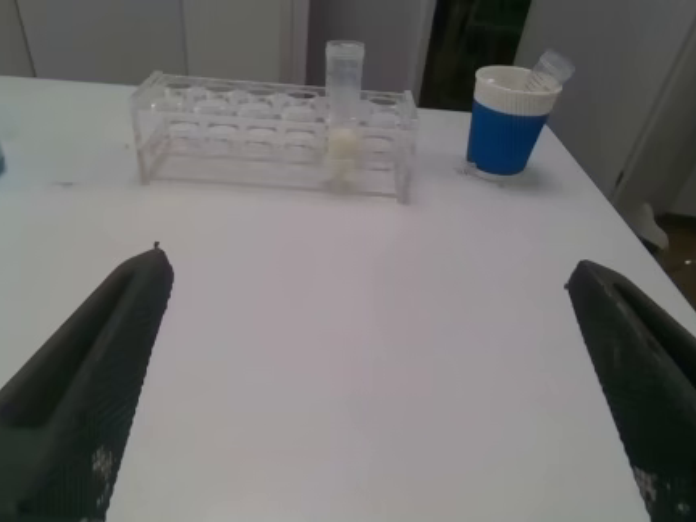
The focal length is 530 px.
Panning which way, right or left, would bring the test tube near [550, 73] through the centre of the view before it exits?
right

To back away from the cup near [511, 107], should the gripper move toward the left or right side of the image?
left

Splitting the photo down the middle, which half would be safe to throw away if the test tube near [550, 73] is needed, left or right?
left

